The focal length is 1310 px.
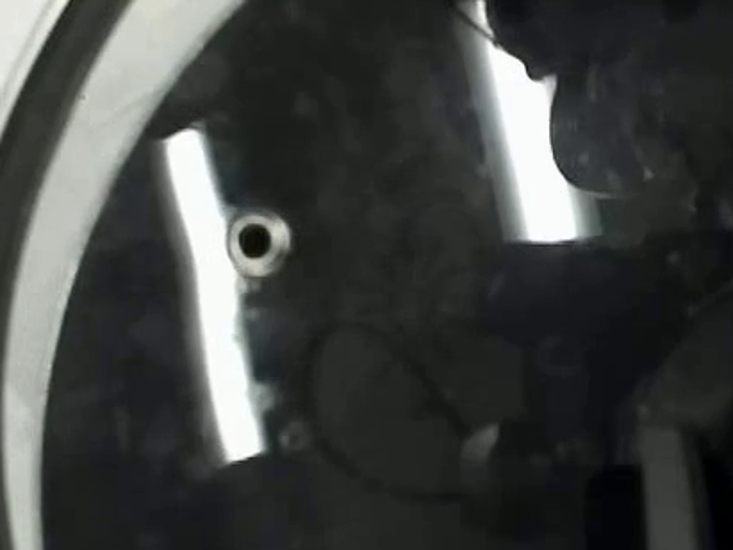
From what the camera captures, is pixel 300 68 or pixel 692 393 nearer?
pixel 692 393

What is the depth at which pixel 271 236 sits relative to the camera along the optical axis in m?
0.206

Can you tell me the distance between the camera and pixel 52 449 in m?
0.210

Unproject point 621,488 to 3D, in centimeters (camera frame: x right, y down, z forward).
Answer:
(3.0, 2.6, 15.4)

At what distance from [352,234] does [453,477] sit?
1.61 inches

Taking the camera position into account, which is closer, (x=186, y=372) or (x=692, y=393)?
(x=692, y=393)

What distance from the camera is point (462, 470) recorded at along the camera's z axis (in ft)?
0.674

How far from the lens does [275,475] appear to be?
20.8 centimetres

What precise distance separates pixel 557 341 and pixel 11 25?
21.0 cm

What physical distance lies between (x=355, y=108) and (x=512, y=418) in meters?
0.053

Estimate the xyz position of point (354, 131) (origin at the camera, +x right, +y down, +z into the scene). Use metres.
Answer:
(-0.001, -0.022, 0.204)

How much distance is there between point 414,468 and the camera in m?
0.206

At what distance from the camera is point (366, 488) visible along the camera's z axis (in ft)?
0.678

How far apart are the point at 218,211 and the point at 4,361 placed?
0.127 feet

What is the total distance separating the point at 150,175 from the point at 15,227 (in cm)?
2.1

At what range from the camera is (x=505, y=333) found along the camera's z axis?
0.668ft

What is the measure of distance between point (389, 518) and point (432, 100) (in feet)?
0.213

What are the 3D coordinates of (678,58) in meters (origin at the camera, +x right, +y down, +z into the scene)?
(0.048, -0.034, 0.200)

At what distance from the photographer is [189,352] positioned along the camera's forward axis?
8.17 inches

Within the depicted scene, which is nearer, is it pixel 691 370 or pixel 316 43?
pixel 691 370

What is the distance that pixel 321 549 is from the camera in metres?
0.208
